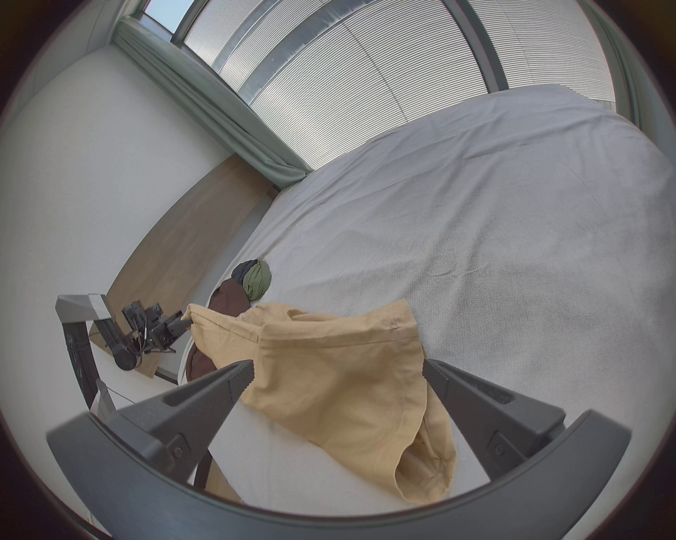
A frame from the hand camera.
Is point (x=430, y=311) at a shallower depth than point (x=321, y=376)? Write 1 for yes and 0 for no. 0
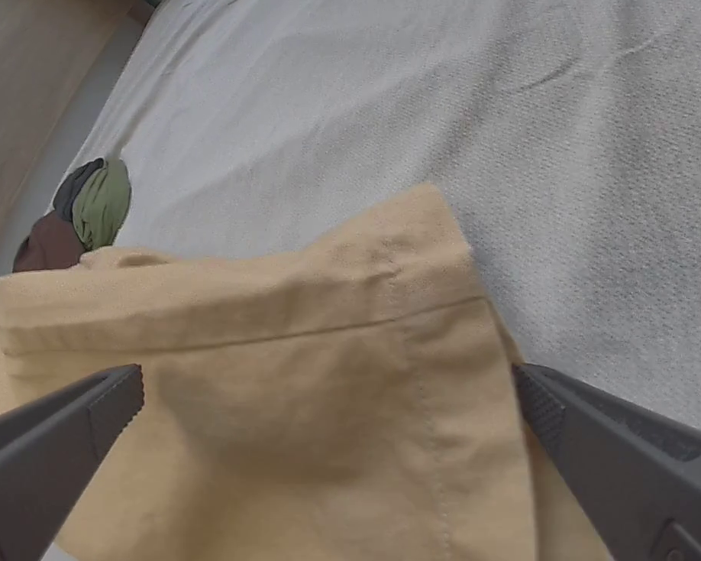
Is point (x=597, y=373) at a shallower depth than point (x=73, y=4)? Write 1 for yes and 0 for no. 1
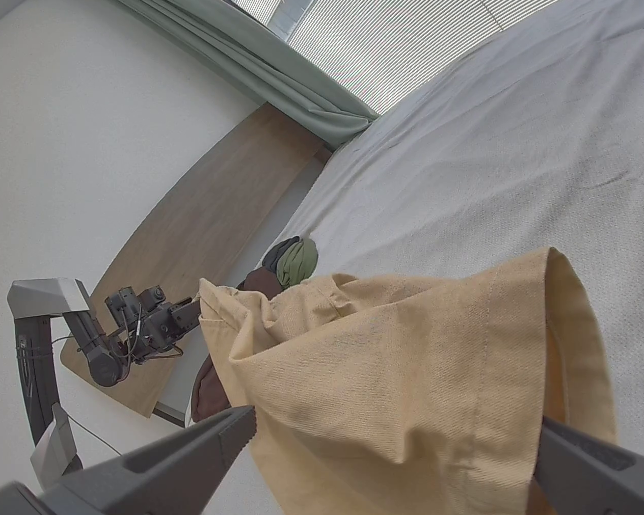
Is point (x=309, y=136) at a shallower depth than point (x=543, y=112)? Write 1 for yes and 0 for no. 0
